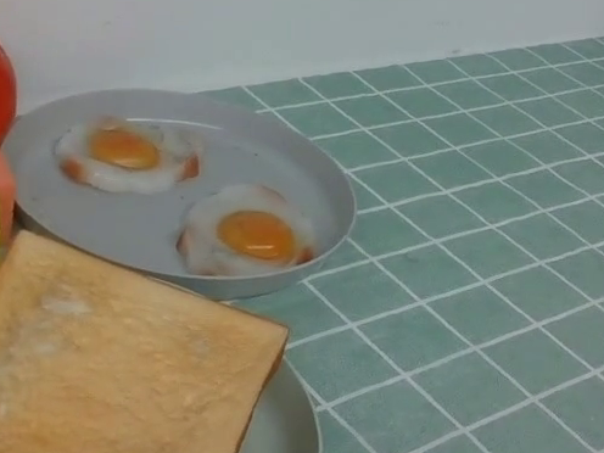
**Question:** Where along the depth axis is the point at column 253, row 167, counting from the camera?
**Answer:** 63.6 cm

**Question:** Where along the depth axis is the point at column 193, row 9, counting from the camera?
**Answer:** 67.7 cm

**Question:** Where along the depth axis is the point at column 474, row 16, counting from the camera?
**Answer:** 85.5 cm

